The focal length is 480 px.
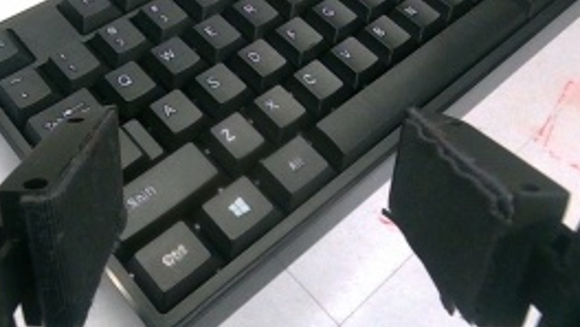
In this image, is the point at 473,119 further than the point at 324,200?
Yes

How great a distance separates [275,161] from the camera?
150 mm

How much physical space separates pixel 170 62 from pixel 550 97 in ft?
0.508

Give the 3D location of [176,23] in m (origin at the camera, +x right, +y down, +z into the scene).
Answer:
(-0.041, -0.051, 0.171)

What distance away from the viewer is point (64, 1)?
0.170m

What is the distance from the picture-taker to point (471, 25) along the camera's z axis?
20.0cm

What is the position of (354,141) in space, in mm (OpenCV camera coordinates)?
(20, -7, 160)

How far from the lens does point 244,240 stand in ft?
0.448

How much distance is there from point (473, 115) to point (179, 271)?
13.4cm

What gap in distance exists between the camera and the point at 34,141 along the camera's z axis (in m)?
0.140

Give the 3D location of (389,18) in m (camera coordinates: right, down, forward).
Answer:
(0.038, -0.057, 0.197)

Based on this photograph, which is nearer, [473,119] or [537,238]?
[537,238]

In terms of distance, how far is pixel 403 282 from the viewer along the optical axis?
15.6 centimetres

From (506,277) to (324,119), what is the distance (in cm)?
9.0

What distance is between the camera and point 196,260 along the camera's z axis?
0.129 meters

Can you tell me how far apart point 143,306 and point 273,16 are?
0.375ft

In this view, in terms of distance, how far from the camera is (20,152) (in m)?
0.138

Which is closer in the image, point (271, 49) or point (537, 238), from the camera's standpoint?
point (537, 238)

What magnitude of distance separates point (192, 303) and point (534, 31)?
176 millimetres

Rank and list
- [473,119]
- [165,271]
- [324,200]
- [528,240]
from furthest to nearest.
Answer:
[473,119] → [324,200] → [165,271] → [528,240]

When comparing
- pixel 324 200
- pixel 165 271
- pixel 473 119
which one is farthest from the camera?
pixel 473 119

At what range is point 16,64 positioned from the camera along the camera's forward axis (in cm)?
15.4

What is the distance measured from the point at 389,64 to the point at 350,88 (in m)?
0.021
